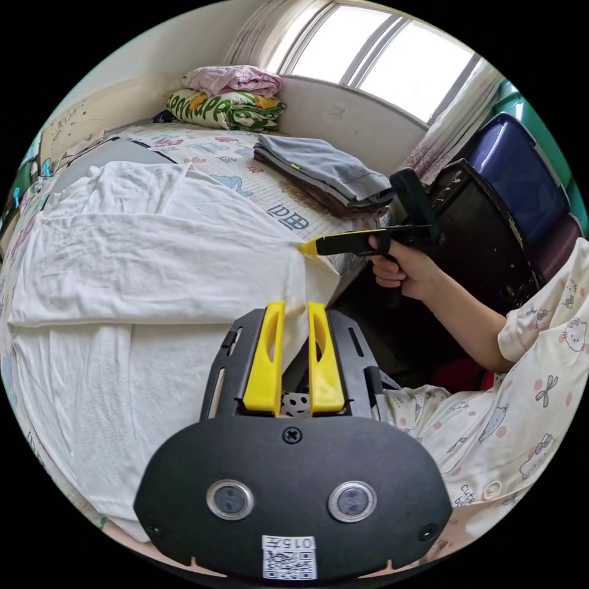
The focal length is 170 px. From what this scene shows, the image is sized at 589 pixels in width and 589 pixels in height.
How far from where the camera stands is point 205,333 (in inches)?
6.96

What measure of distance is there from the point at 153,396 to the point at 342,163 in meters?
0.676

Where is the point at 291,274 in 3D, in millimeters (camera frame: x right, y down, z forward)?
(-6, -40, 253)

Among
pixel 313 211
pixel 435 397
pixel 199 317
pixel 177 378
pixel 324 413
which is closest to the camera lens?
pixel 324 413

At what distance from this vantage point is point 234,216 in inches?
11.13

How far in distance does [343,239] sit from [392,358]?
100.1 centimetres

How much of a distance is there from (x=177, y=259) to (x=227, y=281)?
0.084 m

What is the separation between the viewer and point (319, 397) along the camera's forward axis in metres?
0.063

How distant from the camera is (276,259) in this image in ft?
0.858

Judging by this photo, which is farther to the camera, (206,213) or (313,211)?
(313,211)

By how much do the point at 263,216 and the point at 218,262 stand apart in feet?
0.481

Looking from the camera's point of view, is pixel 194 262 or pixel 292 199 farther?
pixel 292 199

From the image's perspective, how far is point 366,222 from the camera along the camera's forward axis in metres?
0.552

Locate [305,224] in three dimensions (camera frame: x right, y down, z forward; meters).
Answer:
(0.024, -0.180, 0.379)

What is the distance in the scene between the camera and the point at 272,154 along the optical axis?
46.5 cm

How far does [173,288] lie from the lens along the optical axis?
7.31 inches

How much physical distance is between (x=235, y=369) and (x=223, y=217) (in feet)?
0.945

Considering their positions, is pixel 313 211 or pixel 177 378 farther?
pixel 313 211

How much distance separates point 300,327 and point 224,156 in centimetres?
66.6

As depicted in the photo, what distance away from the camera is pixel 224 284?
213 millimetres

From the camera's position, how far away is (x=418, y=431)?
0.587ft

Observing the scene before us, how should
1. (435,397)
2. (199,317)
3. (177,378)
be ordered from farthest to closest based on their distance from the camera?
(435,397), (199,317), (177,378)

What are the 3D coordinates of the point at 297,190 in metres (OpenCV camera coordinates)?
(0.007, -0.334, 0.460)
